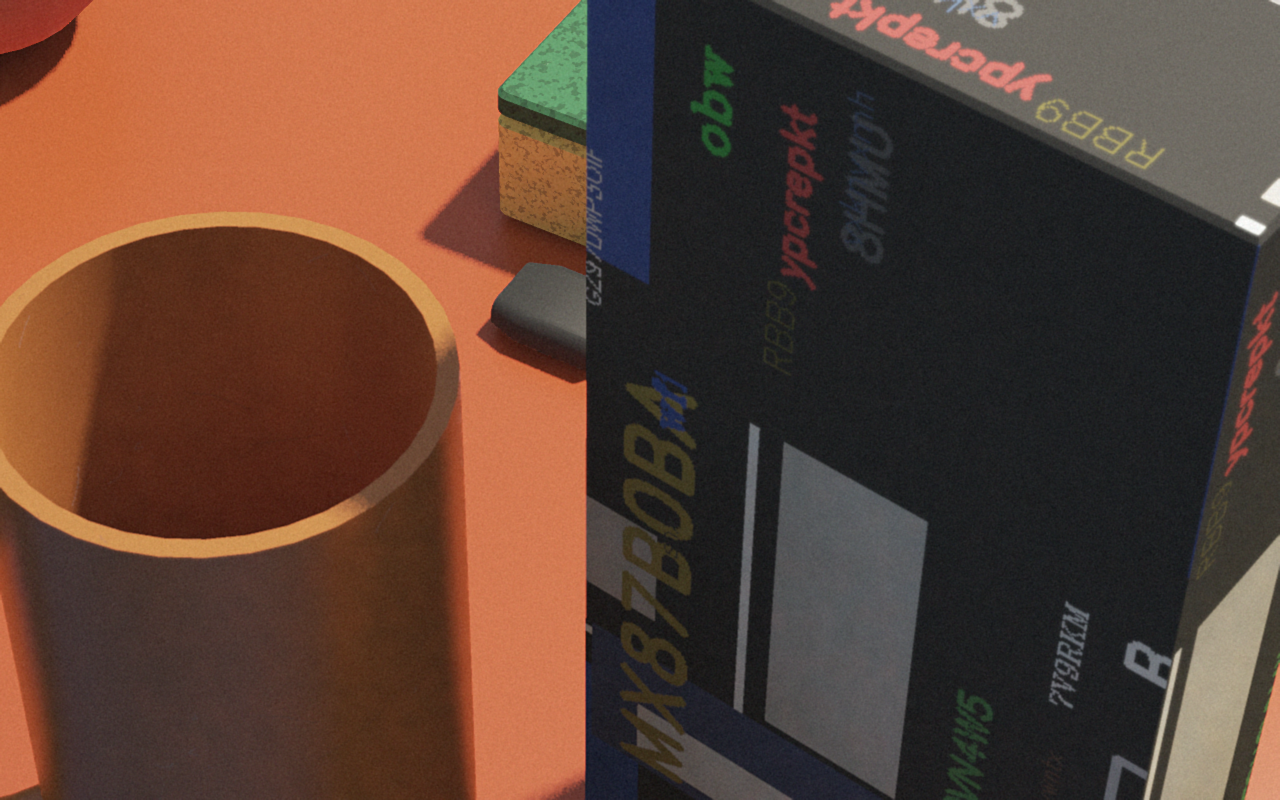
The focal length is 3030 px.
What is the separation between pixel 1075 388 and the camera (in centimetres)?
35.3

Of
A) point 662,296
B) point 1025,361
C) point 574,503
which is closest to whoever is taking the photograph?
point 1025,361

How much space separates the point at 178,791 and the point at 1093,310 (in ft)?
0.486

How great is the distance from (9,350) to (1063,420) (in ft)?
0.477

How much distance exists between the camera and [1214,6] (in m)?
0.350

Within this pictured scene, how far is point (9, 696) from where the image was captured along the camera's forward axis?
1.670ft

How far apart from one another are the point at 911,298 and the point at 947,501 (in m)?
0.031

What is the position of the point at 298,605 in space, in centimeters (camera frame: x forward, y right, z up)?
(38.9, -4.4, -2.6)

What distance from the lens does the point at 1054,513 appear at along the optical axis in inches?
14.48

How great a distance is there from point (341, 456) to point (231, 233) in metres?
0.044

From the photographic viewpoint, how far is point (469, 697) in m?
0.444

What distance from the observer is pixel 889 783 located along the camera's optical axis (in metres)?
0.423

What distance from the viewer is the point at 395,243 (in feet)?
1.938

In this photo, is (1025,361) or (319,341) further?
(319,341)

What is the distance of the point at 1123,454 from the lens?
0.354 meters

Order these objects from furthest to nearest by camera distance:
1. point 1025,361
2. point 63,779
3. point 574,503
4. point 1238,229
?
point 574,503, point 63,779, point 1025,361, point 1238,229

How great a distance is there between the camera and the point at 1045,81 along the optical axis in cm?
34.0

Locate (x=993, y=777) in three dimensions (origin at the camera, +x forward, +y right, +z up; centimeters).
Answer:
(40.7, 4.7, -5.1)

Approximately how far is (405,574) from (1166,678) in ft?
0.329

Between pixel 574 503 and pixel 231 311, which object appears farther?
pixel 574 503

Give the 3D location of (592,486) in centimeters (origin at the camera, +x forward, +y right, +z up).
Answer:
(42.9, -0.7, -1.2)

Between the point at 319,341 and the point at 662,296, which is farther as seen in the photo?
the point at 319,341

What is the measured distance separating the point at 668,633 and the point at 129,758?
0.079m
